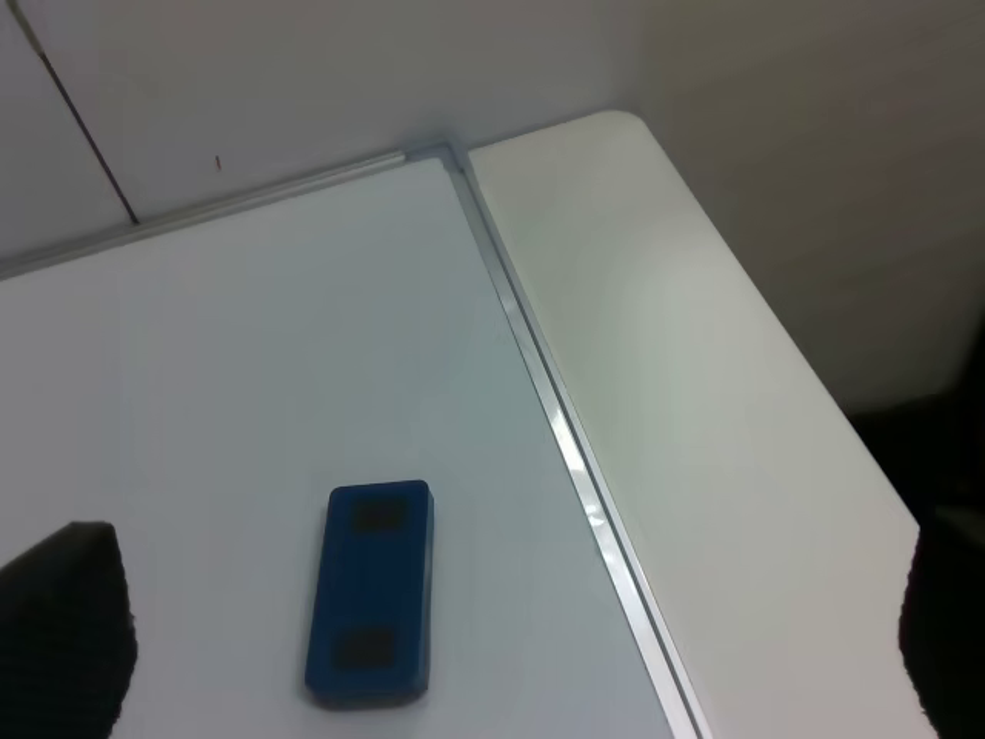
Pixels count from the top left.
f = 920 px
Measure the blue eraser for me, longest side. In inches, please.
4.7
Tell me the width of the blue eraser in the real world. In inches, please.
2.3
